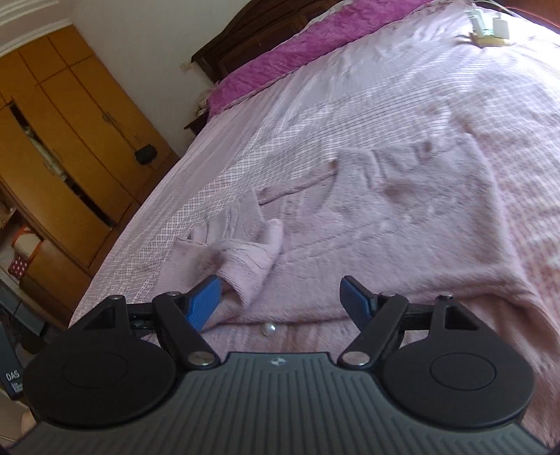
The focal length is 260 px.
What depth does the camera see the wooden wardrobe at? Use a full sentence. It may not be in the frame, in which case answer "N/A". Answer: The wooden wardrobe lies at roughly 161.8 centimeters from the camera.
